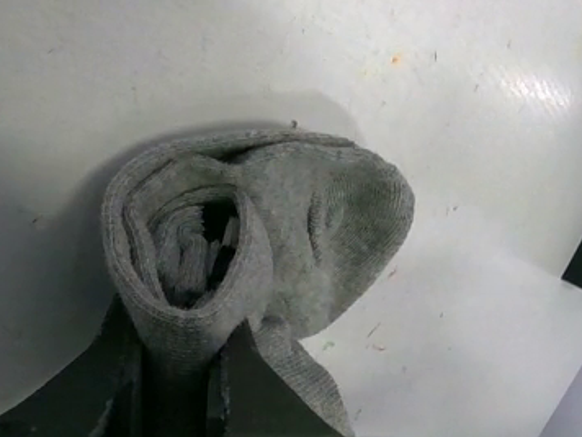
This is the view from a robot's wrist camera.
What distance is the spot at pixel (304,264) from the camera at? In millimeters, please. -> 172 mm.
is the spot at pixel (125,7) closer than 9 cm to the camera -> No.
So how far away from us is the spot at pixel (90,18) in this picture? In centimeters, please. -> 11.6 cm.
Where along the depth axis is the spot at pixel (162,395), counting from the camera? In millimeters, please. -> 87 mm.
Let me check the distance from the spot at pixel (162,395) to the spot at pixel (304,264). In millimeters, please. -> 88 mm.
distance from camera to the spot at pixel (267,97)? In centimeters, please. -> 16.1 cm.
